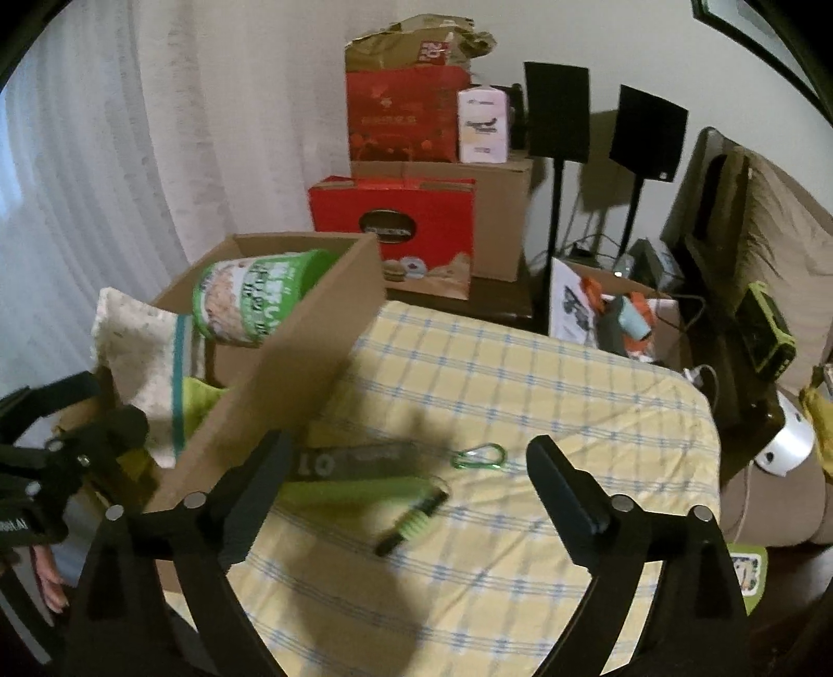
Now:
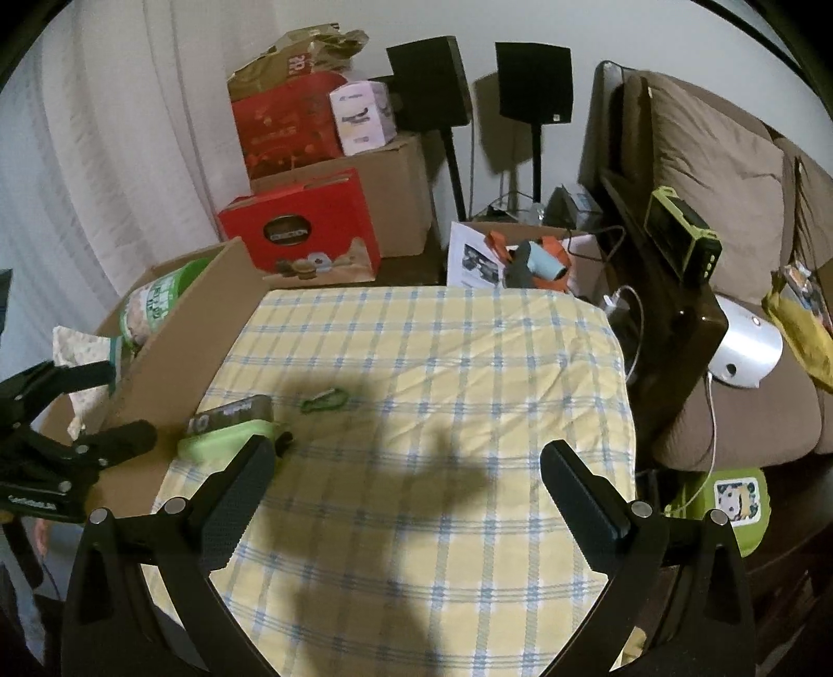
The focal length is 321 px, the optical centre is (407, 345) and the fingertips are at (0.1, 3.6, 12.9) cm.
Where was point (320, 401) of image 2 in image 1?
[475, 458]
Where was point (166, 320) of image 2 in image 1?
[287, 323]
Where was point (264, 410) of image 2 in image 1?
[415, 463]
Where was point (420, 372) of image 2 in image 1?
[577, 440]
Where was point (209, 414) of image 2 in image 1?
[332, 453]
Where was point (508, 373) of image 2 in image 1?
[645, 452]
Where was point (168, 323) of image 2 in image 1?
[291, 331]
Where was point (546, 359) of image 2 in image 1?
[672, 442]
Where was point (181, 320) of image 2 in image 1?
[306, 328]
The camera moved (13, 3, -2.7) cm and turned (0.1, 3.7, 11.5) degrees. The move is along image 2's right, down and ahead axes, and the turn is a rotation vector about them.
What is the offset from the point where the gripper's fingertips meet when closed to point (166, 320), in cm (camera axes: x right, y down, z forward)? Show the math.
Same point in image 1: (287, 323)
Lens distortion: too large to triangulate
Depth by eye ≈ 24.4 cm
Right of the camera ≈ -23.2 cm
Down from the camera ≈ -2.4 cm
Offset = (right, down, depth) − fingertips = (-23.2, -2.4, 24.4) − (0.1, 3.6, 12.9) = (-23.3, -6.0, 11.5) cm
Between the fingers? no
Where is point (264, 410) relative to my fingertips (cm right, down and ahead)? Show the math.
Same point in image 1: (415, 463)
Lens distortion: too large to triangulate
Depth by eye ≈ 25.0 cm
Right of the camera ≈ -12.2 cm
Down from the camera ≈ 5.5 cm
Offset = (right, down, depth) − fingertips = (-12.2, 5.5, 25.0) − (0.1, 3.6, 12.9) = (-12.3, 1.9, 12.1) cm
Between the fingers? no
